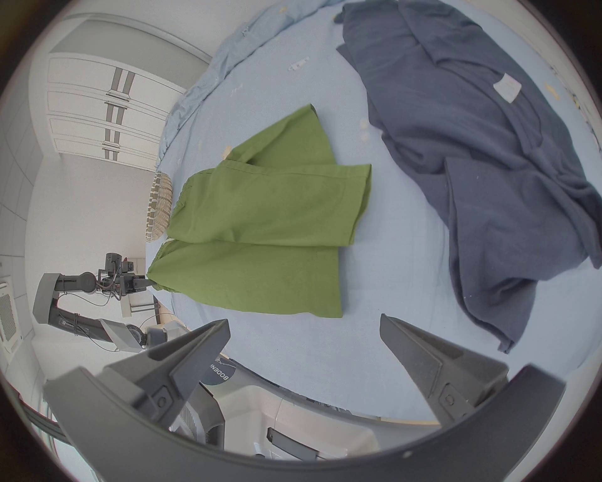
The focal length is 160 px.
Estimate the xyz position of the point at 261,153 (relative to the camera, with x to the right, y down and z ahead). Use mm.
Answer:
(-57, -127, 214)

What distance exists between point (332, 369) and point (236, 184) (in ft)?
0.874

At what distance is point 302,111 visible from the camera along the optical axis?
0.589ft

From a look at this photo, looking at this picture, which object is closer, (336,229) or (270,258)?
(336,229)

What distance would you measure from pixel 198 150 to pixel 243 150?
12.81 inches

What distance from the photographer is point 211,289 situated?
21.5 centimetres

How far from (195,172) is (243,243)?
0.358 metres

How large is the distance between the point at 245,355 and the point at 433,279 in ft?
0.970

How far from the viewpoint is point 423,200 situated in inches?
4.75

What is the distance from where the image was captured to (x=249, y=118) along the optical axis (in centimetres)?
27.7

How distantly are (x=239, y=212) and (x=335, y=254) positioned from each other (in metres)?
0.128

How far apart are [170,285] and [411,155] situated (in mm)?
436

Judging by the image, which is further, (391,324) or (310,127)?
(310,127)

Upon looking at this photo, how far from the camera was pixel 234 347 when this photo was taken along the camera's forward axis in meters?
0.254

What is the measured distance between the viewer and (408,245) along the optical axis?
0.127m

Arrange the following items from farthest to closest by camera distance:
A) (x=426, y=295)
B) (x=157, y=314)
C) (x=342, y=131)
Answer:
1. (x=157, y=314)
2. (x=342, y=131)
3. (x=426, y=295)

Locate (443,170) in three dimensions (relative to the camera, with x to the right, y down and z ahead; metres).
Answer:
(0.121, -0.059, 0.102)

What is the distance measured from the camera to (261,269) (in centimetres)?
18.4

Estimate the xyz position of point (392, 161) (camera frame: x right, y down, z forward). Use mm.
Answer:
(91, -78, 136)

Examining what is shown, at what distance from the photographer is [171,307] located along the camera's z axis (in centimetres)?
46.5

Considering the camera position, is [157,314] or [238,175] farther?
[157,314]

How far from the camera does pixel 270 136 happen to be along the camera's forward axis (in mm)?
204

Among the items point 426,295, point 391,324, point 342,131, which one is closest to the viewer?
point 391,324
